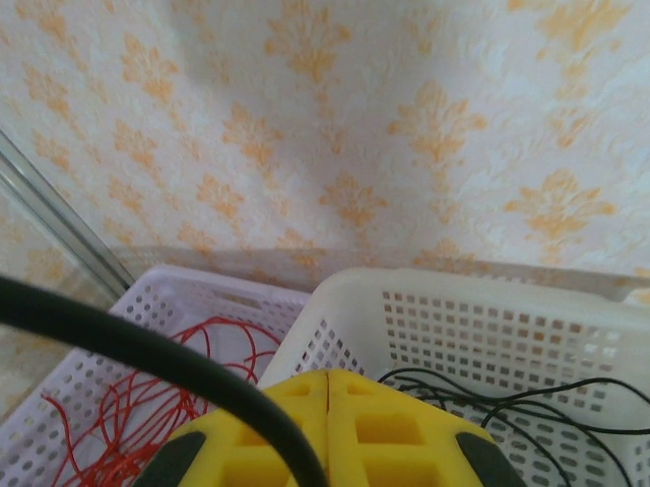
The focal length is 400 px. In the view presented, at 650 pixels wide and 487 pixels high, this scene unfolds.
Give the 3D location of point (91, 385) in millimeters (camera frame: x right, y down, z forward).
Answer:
(-248, 152, 412)

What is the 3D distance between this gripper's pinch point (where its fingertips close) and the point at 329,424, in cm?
2.8

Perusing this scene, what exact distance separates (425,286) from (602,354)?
124mm

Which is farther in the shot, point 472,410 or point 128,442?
point 128,442

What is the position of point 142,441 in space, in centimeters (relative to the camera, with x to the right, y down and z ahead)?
(-18.4, 19.9, 38.7)

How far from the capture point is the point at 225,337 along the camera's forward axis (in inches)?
17.73

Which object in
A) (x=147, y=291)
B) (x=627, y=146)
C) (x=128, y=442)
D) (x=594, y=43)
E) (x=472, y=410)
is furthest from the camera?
(x=147, y=291)

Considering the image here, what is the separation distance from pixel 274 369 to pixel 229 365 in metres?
0.15

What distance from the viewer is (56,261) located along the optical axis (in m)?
0.54

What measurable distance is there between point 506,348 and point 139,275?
1.685 feet

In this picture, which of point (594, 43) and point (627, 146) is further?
point (627, 146)

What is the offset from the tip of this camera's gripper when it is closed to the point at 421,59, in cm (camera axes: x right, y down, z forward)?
(5.1, -13.6, 12.6)

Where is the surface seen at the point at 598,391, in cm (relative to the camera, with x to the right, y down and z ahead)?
(19.0, 10.7, 27.7)

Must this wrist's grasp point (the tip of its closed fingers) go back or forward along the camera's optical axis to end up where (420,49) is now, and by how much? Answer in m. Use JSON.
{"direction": "forward", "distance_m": 0.122}

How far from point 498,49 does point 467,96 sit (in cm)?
2.9

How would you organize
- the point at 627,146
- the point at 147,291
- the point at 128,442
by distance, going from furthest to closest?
the point at 147,291
the point at 128,442
the point at 627,146

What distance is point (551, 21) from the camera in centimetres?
18.4

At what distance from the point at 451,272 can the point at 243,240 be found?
21.4cm

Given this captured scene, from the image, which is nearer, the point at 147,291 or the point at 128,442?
the point at 128,442

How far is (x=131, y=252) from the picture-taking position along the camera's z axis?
0.55 metres

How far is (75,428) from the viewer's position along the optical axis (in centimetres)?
40.2

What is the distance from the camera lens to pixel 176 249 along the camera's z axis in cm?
49.3

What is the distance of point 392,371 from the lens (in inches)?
13.16

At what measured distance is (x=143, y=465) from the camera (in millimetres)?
367

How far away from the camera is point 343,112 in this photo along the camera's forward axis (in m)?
0.26

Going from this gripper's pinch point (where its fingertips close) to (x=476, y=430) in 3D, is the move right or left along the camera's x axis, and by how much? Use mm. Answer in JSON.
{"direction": "right", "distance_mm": 24}

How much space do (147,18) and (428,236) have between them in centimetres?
25.6
